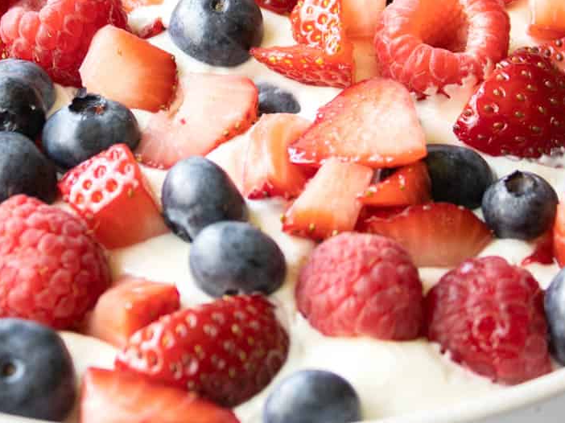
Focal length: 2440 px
- Do you know how wide the chopped fruit piece at <212, 348> is? Report lengths in centimetres.
- The chopped fruit piece at <212, 348>: about 1.3 centimetres.
- How long is it, the chopped fruit piece at <212, 348>? Report lengths in centimetres.
- 2.3 centimetres.
- How far would I have to move to get from the diced strawberry at <148, 406> to the raspberry at <39, 263> in a straight line? Report lengths in centimetres.
- I get 2.9 centimetres.
